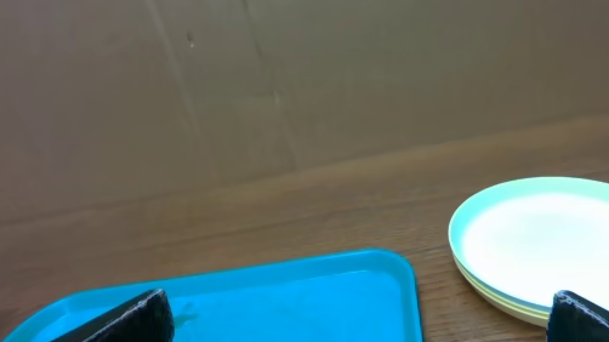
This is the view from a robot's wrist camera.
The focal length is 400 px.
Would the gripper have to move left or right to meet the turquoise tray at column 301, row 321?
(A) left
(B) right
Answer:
(A) left
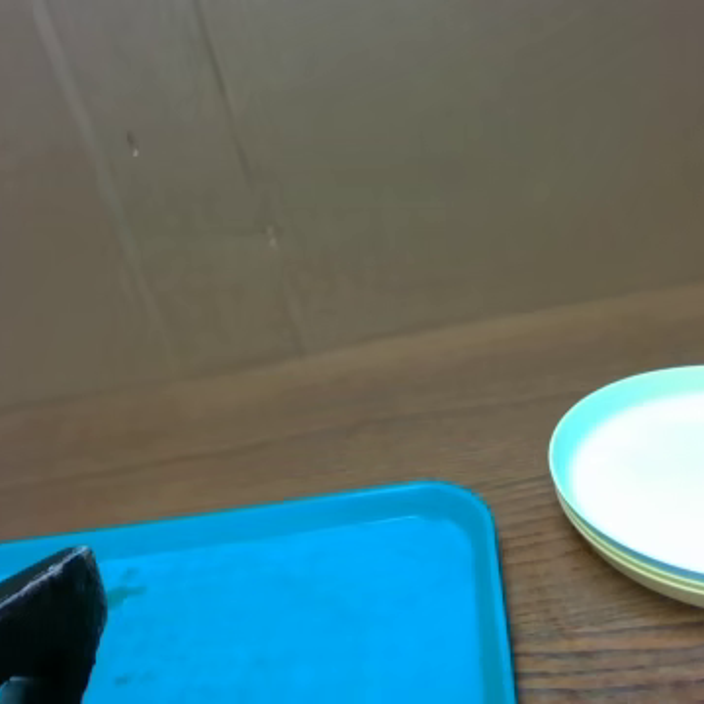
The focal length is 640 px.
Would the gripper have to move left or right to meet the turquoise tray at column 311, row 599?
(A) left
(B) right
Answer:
(A) left
